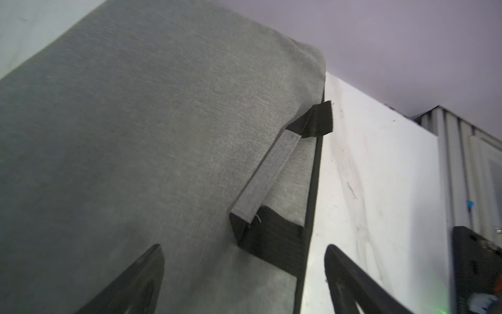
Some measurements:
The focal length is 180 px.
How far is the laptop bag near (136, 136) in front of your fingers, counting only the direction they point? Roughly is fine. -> about 8 centimeters
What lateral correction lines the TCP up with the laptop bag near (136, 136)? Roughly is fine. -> left 10 centimeters
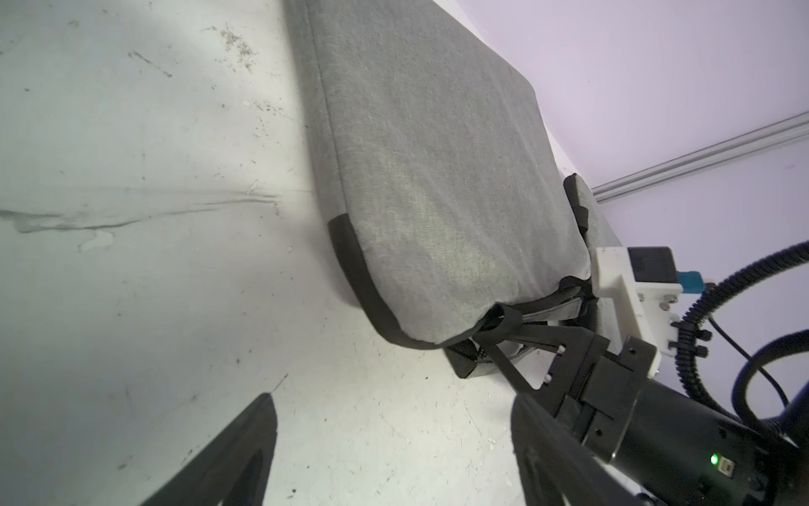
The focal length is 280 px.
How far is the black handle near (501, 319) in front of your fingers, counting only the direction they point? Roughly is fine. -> about 10 centimeters
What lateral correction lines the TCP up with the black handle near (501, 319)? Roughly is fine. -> right 7 centimeters
